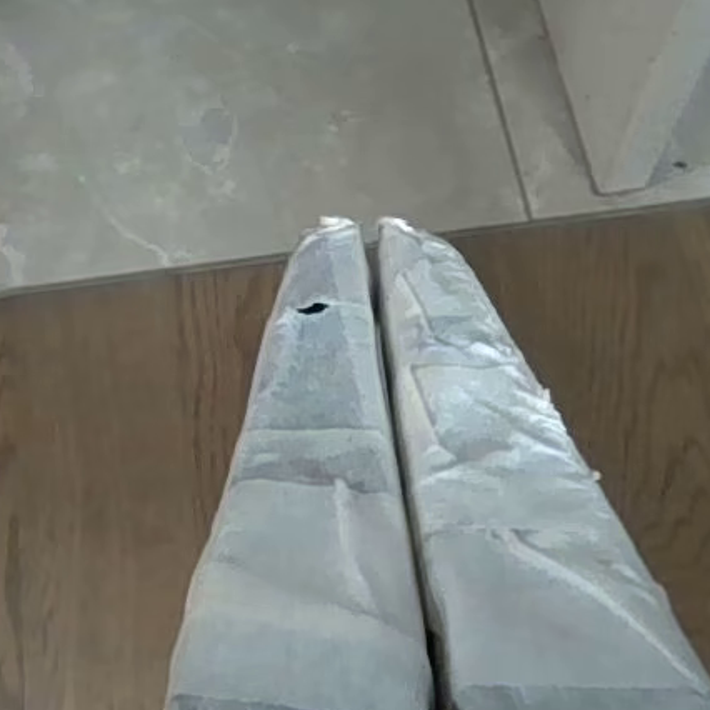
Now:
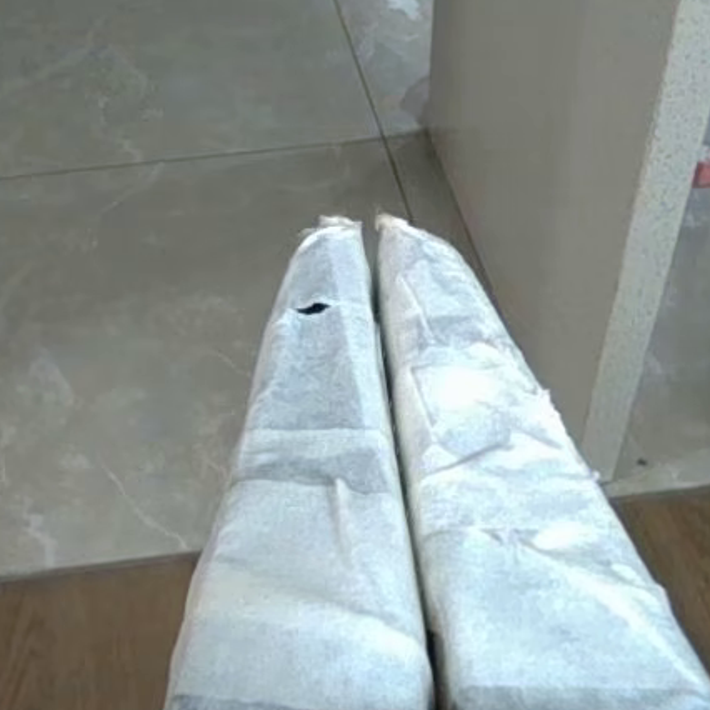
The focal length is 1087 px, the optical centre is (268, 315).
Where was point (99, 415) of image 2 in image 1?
[64, 105]
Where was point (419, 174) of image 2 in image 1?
out of view
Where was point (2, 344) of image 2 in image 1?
out of view
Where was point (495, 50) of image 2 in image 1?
out of view
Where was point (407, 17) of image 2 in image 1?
out of view
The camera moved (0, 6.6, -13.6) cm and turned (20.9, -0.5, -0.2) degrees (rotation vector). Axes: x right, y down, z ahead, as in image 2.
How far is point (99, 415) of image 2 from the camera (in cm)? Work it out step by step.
In image 1: (64, 105)
Lens distortion: small
Without the rotation = (64, 105) rotated by (-20.9, 0.5, 0.2) degrees = (75, 505)
Disparity in y = 505 - 415 = 90 px
Pixels from centre = 505 - 315 = 190 px
Depth = (focal length * move down - pixels from centre * move ahead) / disparity = (1087 * 6.6 - 190 * (-13.6)) / 90 = (7174.2 - (-2584)) / 90 = 9758.2 / 90 = 108.4 cm
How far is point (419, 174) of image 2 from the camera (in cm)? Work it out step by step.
In image 1: out of view, so can't triangulate
Depth ~ 137.6 cm
